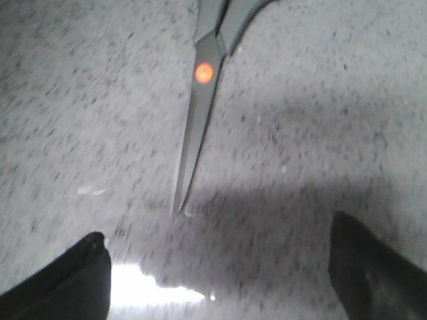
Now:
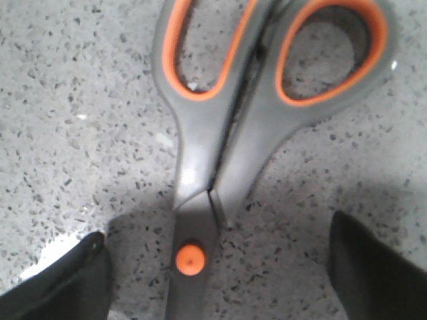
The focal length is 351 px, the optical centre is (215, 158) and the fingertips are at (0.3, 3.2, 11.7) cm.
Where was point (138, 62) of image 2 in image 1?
out of view
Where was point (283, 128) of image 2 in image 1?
out of view
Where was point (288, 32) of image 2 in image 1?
out of view
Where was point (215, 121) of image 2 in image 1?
out of view
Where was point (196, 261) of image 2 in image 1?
[208, 72]
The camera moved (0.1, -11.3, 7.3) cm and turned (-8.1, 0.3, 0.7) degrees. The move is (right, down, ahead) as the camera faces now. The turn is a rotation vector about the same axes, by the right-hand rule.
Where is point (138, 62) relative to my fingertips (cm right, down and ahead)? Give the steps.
In image 1: out of view, so can't triangulate
Depth ≈ 12.9 cm
Right of the camera = (x − centre x) × depth ÷ focal length = (138 − 215) × 12.9 ÷ 351 = -2.8 cm
Down from the camera = (y − centre y) × depth ÷ focal length = (62 − 158) × 12.9 ÷ 351 = -3.5 cm
Offset = (right, down, depth) − fingertips = (-2.8, -3.5, 12.9) − (0.3, 3.2, 11.7) = (-3.1, -6.7, 1.2) cm
Between the fingers? no
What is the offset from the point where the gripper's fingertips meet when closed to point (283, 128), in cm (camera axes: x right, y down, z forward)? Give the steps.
In image 1: out of view, so can't triangulate
Depth ≈ 12.1 cm
Right of the camera = (x − centre x) × depth ÷ focal length = (283 − 215) × 12.1 ÷ 351 = 2.3 cm
Down from the camera = (y − centre y) × depth ÷ focal length = (128 − 158) × 12.1 ÷ 351 = -1.0 cm
Offset = (right, down, depth) − fingertips = (2.3, -1.0, 12.1) − (0.3, 3.2, 11.7) = (2.0, -4.2, 0.4) cm
Between the fingers? no
